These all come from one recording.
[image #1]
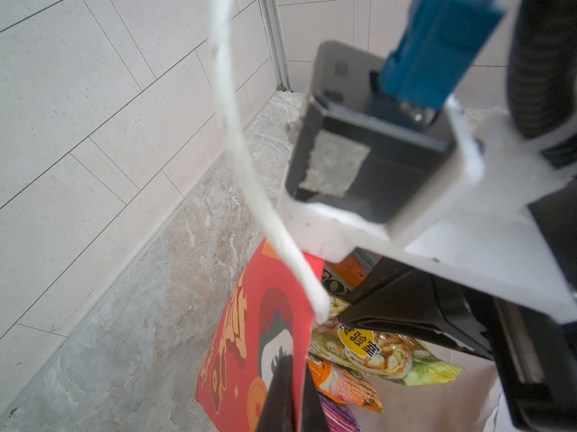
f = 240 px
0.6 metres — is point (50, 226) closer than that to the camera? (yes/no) yes
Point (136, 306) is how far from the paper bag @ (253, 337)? The direct distance between the paper bag @ (253, 337) and point (136, 306) works out to 0.406 metres.
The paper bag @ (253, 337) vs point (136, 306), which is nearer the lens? Between point (136, 306) and the paper bag @ (253, 337), the nearer to the camera turns out to be the paper bag @ (253, 337).
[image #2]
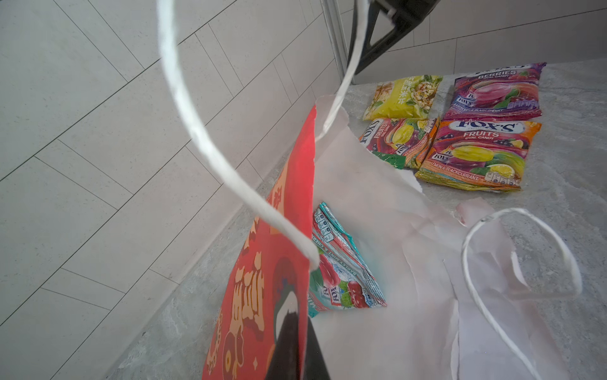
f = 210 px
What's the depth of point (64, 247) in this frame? Point (64, 247) appears at a camera distance of 0.388 metres.
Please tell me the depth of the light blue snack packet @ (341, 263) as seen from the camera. The picture puts the light blue snack packet @ (341, 263) at a depth of 0.266 metres.
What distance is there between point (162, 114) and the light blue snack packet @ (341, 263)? Going straight from point (162, 114) to the light blue snack packet @ (341, 263) covers 0.441 metres.
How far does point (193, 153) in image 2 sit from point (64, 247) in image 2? A string stretched from point (64, 247) in image 2 to point (193, 153) in image 2 would measure 0.281 metres.
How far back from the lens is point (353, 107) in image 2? The camera is separated from point (353, 107) in image 2 by 0.621 metres.
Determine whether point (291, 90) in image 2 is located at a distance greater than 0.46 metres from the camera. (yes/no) yes
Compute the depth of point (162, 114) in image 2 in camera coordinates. The camera depth at point (162, 114) in image 2 is 0.434 metres.
